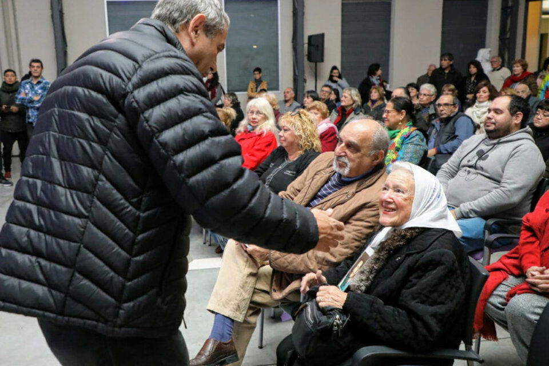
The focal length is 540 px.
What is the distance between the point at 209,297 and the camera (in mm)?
3680

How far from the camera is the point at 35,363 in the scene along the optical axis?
288 cm

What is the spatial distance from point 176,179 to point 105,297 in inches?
13.2

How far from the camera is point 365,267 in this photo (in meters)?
2.08

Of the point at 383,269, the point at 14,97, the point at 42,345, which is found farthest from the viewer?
the point at 14,97

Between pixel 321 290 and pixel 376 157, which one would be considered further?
pixel 376 157

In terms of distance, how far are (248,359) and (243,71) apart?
31.4 ft

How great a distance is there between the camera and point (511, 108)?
3.53m

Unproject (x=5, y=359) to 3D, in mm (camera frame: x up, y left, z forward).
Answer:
(-961, 1466, 2932)

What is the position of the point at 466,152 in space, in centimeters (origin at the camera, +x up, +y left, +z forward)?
(22, -137, 382)

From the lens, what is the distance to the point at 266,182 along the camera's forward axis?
12.3 ft

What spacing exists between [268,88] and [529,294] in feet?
33.0

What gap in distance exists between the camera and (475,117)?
6340 millimetres

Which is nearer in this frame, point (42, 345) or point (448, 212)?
point (448, 212)

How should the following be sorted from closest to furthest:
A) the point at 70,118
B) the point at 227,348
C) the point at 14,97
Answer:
the point at 70,118
the point at 227,348
the point at 14,97

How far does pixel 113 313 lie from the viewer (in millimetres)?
1280

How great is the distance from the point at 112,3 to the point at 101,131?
10.8m

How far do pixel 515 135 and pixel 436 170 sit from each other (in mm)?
1413

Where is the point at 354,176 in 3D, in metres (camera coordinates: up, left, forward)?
(0.03, -0.41, 2.73)

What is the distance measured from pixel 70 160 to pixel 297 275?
1544 millimetres

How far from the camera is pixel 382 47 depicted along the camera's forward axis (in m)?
12.4

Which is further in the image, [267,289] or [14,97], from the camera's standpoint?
[14,97]

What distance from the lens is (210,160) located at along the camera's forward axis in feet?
4.07
